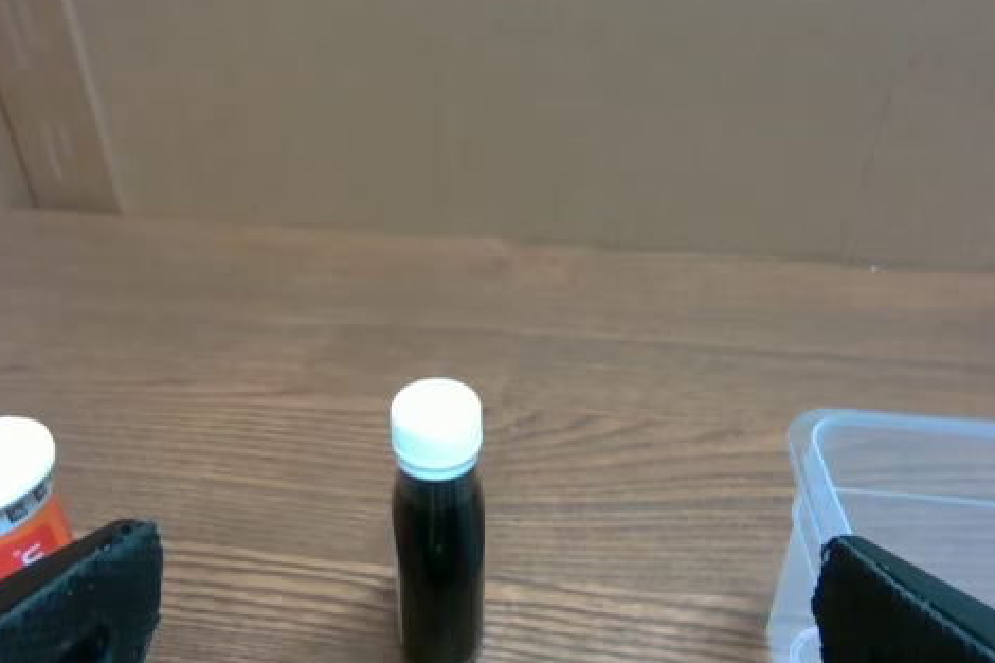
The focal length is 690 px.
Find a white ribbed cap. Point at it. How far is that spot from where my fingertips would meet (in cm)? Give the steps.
Where the fingertips would meet: at (480, 561), depth ≈ 9.5 cm
White ribbed cap: at (435, 407), depth ≈ 22.1 cm
Ahead = object depth - fingertip depth = 22.1 - 9.5 = 12.6 cm
Right of the fingertips ≈ -1.6 cm
Down from the fingertips ≈ -0.5 cm
Total distance = √(ahead² + right² + down²) = √(12.6² + (-1.6)² + (-0.5)²) = 12.7 cm
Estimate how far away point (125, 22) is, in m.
0.573
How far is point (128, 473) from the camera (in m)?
0.351
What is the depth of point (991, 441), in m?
0.238
